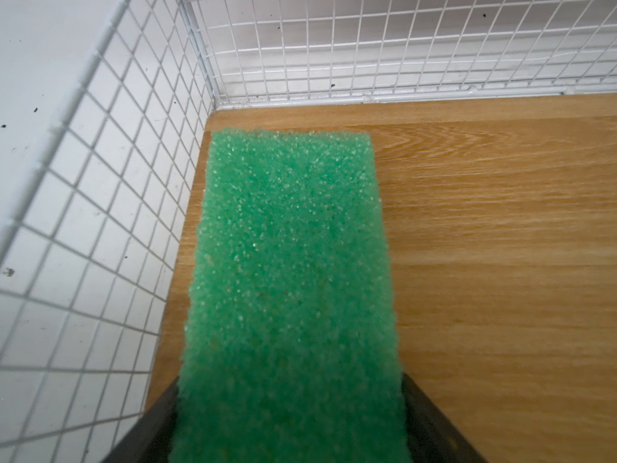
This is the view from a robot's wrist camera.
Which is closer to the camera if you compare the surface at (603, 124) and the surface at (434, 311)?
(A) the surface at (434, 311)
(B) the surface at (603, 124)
(A) the surface at (434, 311)

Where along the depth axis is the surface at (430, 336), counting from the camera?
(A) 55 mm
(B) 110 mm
(B) 110 mm

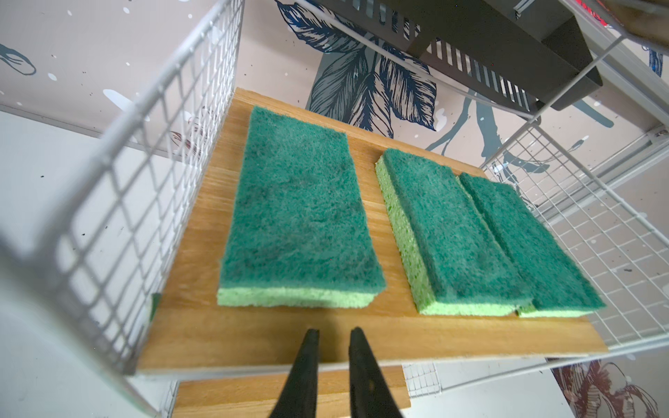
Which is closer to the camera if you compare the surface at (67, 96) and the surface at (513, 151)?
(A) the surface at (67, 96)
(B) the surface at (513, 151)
(A) the surface at (67, 96)

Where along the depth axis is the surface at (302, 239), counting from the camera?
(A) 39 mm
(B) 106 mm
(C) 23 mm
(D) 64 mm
(B) 106 mm

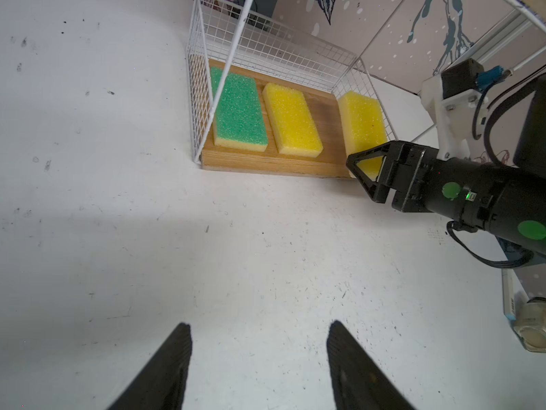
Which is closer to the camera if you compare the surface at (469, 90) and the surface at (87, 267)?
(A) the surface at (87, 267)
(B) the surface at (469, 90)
(A) the surface at (87, 267)

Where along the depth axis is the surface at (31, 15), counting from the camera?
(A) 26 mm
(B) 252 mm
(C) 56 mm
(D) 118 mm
(B) 252 mm

